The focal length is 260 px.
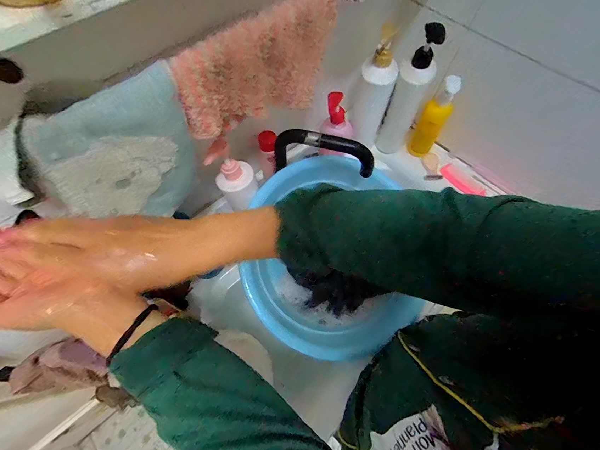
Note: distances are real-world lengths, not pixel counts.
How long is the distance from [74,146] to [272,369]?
59.6cm

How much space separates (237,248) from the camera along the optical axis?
22.6 cm

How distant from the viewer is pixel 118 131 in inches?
9.82

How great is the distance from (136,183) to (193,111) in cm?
10.2

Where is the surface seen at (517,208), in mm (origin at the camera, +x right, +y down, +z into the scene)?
(164, -12, 197)

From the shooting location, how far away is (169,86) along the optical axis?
0.834ft

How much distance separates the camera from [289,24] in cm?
29.6

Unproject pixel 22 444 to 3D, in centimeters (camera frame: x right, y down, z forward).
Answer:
(-99.6, 78.8, 93.0)

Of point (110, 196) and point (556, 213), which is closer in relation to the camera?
point (556, 213)

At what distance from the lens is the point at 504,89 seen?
0.59m

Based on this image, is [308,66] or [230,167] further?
[230,167]

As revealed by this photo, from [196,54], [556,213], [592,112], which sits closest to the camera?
[556,213]

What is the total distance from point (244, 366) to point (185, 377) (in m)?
0.06

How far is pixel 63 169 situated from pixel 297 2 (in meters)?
0.29

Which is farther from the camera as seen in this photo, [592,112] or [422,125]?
[422,125]

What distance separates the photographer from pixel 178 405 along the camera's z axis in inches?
8.51

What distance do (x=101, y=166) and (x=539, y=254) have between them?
387 millimetres

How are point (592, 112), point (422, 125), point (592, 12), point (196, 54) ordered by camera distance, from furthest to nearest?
point (422, 125) → point (592, 112) → point (592, 12) → point (196, 54)

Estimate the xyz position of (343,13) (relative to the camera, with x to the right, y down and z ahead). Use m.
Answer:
(0.059, -0.291, 0.357)

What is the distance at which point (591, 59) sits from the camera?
0.39 meters

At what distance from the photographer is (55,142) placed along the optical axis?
0.22 m

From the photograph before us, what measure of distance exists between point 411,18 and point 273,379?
83.3 cm

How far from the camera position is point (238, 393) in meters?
0.23
